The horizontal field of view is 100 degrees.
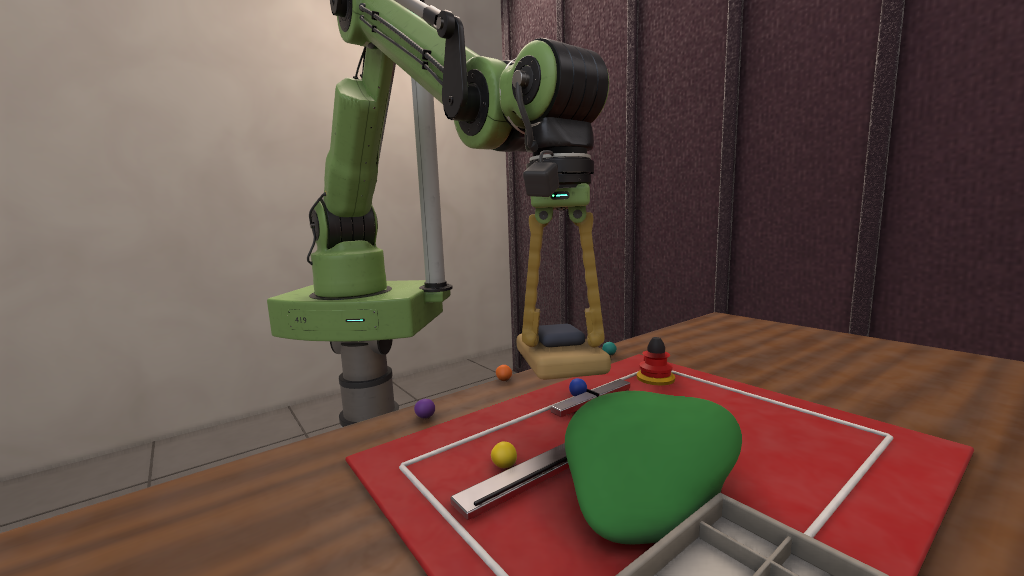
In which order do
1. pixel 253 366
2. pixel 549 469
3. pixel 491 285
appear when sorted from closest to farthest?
pixel 549 469, pixel 253 366, pixel 491 285

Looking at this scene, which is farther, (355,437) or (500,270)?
(500,270)

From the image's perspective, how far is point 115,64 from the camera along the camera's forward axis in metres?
1.895

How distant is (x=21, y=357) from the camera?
1823 millimetres

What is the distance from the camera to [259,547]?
353mm

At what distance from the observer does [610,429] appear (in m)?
0.383

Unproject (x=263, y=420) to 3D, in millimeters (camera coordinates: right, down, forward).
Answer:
(-1329, 708, 2316)

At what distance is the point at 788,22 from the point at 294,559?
1.870 m

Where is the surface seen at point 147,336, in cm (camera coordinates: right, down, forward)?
(-173.8, 23.1, 206.5)

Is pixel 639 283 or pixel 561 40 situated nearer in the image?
pixel 639 283

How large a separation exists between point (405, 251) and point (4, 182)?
1730 mm

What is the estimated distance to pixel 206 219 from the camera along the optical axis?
7.063ft

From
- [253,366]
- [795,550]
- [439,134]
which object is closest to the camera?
[795,550]

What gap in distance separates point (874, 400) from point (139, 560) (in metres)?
0.818

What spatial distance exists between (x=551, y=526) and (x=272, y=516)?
25.0cm

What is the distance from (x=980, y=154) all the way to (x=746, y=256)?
642 millimetres

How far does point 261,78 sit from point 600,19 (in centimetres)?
171.9

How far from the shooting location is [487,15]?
2.975m

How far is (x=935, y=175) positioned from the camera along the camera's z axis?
3.909 feet

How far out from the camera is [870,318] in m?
1.333

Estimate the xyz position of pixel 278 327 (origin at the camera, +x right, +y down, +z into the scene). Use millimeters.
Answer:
(-585, 99, 1085)

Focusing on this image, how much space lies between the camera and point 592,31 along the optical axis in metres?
2.048

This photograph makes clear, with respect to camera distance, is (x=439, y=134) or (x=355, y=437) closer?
(x=355, y=437)
